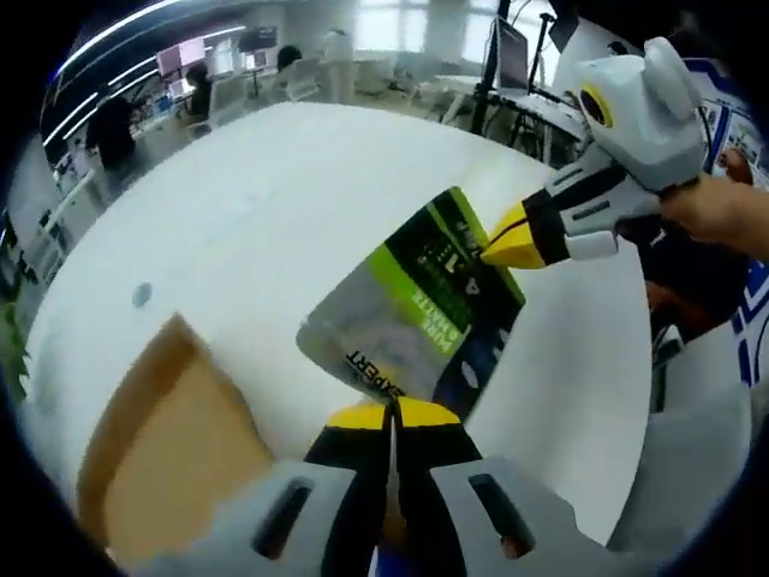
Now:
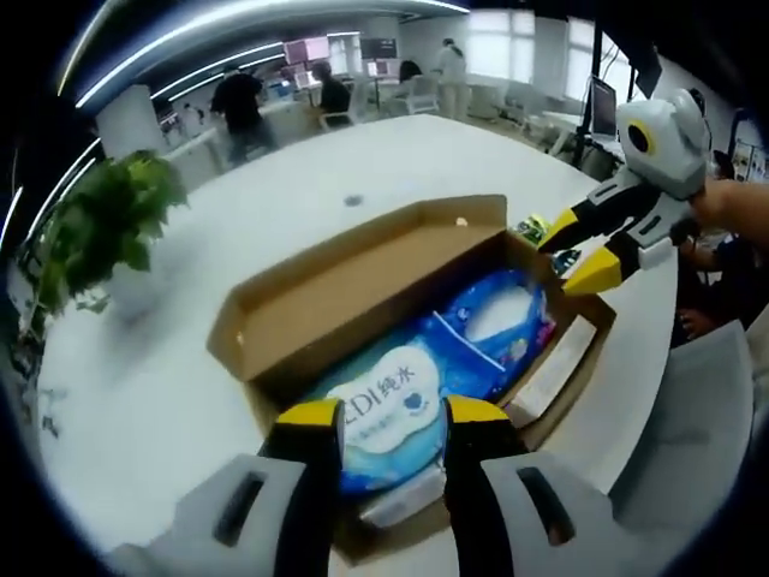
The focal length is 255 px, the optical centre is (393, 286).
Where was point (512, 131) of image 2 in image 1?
[401, 103]
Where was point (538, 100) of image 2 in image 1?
[431, 66]
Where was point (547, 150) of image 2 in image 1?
[441, 118]
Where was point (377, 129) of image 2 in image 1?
[214, 138]
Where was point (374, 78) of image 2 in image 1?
[252, 72]
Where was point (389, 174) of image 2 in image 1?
[189, 223]
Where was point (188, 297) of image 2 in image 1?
out of view
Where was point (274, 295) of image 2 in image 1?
out of view
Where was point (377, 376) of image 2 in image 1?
out of view
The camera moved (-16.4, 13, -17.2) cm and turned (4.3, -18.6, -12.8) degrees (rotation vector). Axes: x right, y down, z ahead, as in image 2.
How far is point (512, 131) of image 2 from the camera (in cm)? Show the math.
In image 1: (401, 103)
Lens distortion: too large to triangulate
Depth ≈ 334.7 cm
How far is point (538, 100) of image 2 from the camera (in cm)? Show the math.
In image 1: (431, 66)
Lens distortion: too large to triangulate
Depth ≈ 293.2 cm
